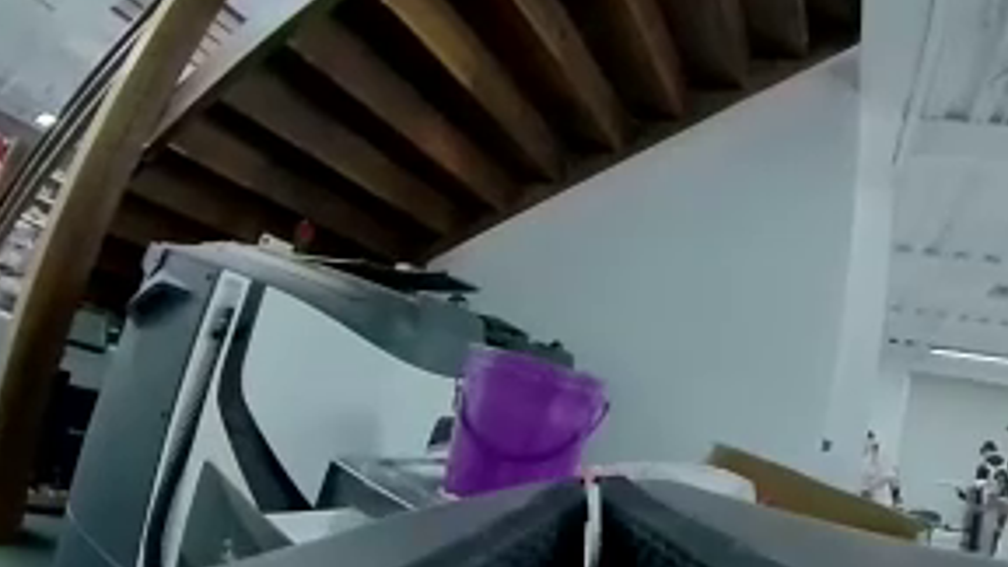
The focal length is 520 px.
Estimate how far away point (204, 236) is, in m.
1.777
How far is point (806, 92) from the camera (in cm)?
195.4
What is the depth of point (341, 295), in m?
0.802
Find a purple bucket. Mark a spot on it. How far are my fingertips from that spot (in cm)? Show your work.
Where the fingertips would meet: at (613, 462), depth ≈ 11.0 cm
Purple bucket: at (530, 411), depth ≈ 50.6 cm
Forward = object depth - fingertip depth = 50.6 - 11.0 = 39.6 cm
Right of the fingertips ≈ -5.4 cm
Down from the fingertips ≈ 13.7 cm
Total distance = √(forward² + right² + down²) = √(39.6² + (-5.4)² + 13.7²) = 42.2 cm
